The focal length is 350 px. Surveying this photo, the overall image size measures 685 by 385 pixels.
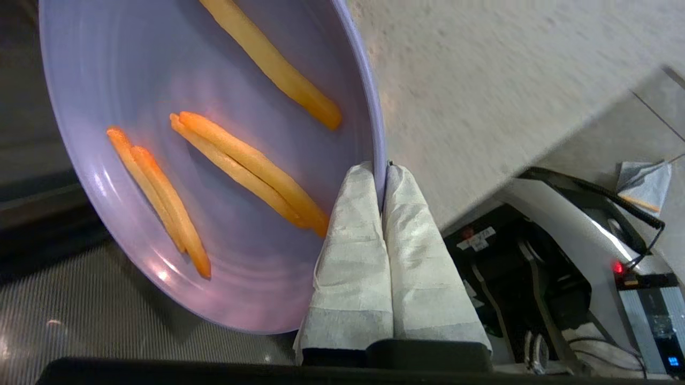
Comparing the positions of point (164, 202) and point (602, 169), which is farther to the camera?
point (602, 169)

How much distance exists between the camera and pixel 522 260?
0.89 meters

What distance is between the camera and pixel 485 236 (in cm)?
89.5

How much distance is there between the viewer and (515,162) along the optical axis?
225 millimetres

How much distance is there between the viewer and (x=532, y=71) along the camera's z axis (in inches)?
7.94

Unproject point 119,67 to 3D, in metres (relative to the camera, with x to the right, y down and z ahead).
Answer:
(-0.126, -0.070, 0.190)

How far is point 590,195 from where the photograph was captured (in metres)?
0.80

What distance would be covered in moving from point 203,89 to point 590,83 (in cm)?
21.5

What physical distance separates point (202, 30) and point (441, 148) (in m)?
0.17

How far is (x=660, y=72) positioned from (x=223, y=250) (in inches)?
10.10

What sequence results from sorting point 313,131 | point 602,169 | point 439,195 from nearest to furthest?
1. point 313,131
2. point 439,195
3. point 602,169

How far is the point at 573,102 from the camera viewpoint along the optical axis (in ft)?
0.65

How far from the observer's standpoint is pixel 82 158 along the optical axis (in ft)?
0.66

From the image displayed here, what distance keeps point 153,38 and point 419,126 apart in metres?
0.17

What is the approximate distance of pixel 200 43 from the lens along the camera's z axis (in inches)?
7.03

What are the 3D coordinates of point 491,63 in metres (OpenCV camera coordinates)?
(0.090, -0.080, 0.211)

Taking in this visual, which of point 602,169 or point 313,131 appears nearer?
point 313,131

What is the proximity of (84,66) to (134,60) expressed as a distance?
2.6 cm

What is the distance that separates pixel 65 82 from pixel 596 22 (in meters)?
0.29

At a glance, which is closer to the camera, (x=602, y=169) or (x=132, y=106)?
(x=132, y=106)

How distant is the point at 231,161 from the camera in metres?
0.18

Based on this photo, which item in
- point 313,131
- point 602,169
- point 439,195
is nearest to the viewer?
point 313,131

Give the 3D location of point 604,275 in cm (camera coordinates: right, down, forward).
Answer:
(58.7, 18.4, 77.2)
